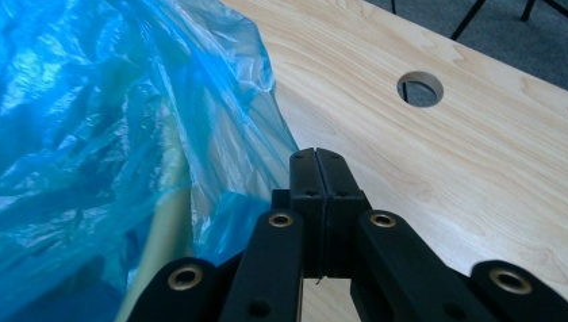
Query: Give the depth of point column 513, row 238 relative to the camera. Answer in millimeters. Use a full sentence.
Result: Relative to the camera, point column 513, row 238 sits at a depth of 256 mm.
Query: Give me the depth of point column 530, row 100. Answer in millimeters. Use a full sentence.
Result: In camera coordinates, point column 530, row 100 has a depth of 310 mm.
Query: Camera-to-point column 400, row 278 range in millimeters? Use a full sentence.
Result: Looking through the camera, point column 400, row 278 is about 53 mm away.
Query: Which one is more in the foreground, point column 506, row 58 or point column 560, row 176? Use a full sentence.
Result: Looking at point column 506, row 58 and point column 560, row 176, what sits nearer the lens is point column 560, row 176.
Query: For this photo, is point column 487, row 15 or point column 338, row 84 closer to the camera? Use a full sentence.
Result: Between point column 487, row 15 and point column 338, row 84, the one more in the foreground is point column 338, row 84.
Query: How far would I have to move to get from point column 530, row 100 to point column 513, row 238 in a straight line in millimeters? Use a full sentence.
Result: The actual distance between point column 530, row 100 and point column 513, row 238 is close to 156 mm.
Query: what is distance between point column 560, row 176 and point column 487, row 15
Answer in millimeters. Use a full sentence.
Result: Measured point to point, point column 560, row 176 and point column 487, row 15 are 1217 mm apart.
